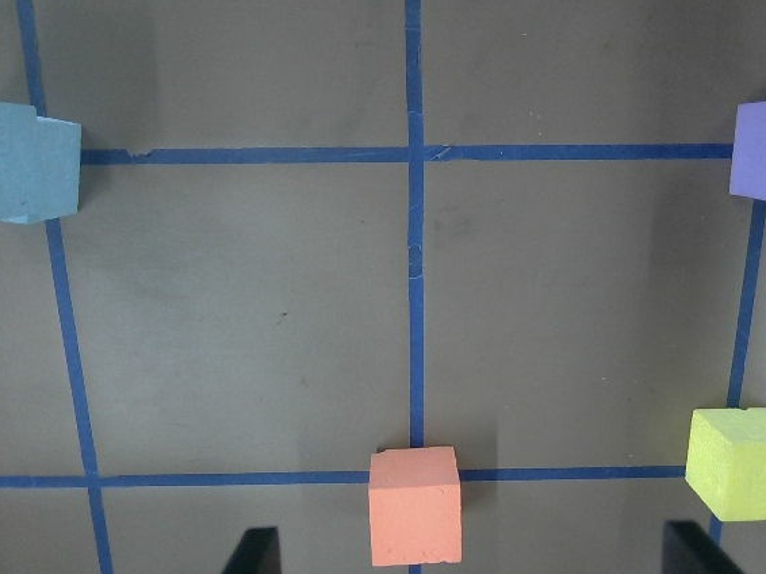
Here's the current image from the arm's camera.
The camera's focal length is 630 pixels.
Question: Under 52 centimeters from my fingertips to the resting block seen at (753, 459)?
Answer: Yes.

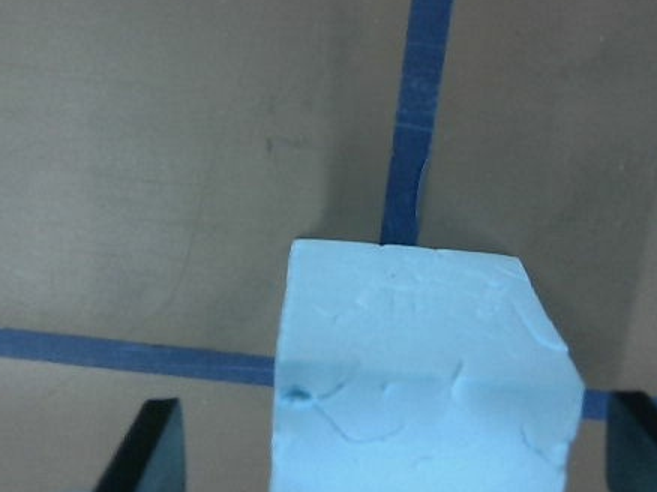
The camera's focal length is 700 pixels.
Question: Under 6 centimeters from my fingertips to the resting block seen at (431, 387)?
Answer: Yes.

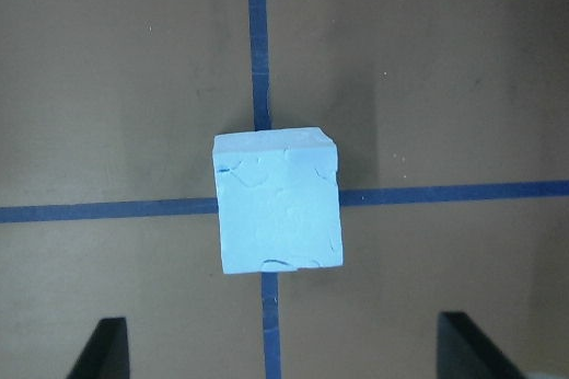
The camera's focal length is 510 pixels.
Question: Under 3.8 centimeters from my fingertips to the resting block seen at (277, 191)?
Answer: No.

